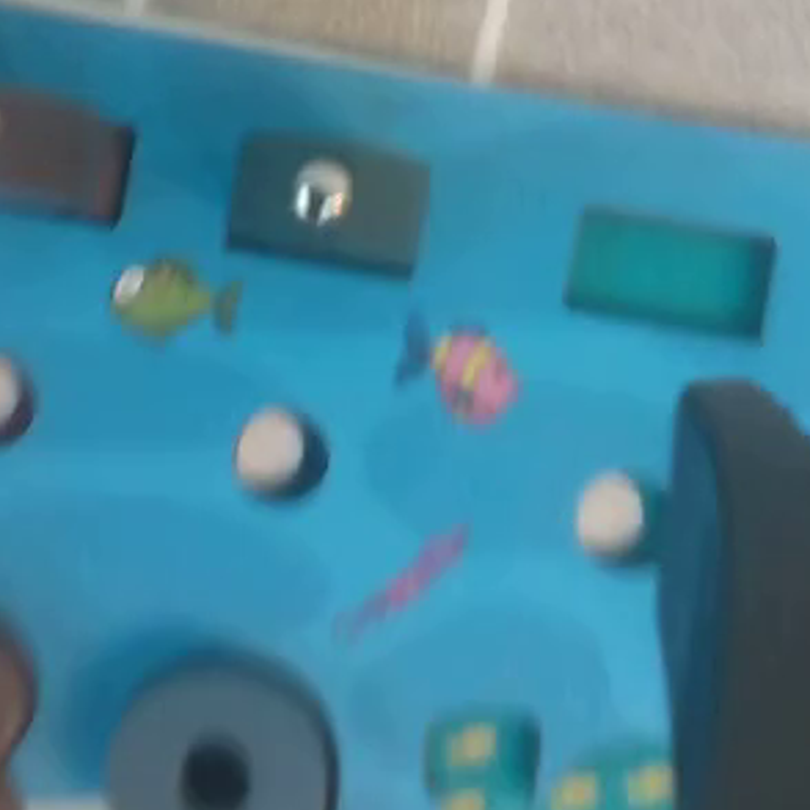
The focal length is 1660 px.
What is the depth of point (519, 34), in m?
0.224
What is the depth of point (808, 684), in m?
0.075
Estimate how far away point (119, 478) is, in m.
0.217
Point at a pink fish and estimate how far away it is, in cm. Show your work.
Pixel: (444, 549)
Opposite edges: (343, 637), (467, 532)
Span in the image = √((467 - 343)² + (637 - 532)²) = 162 px
Real span ≈ 2.1 cm
Distance = focal length × real span / span in the image = 1660 × 2.1 / 162 = 21.5 cm
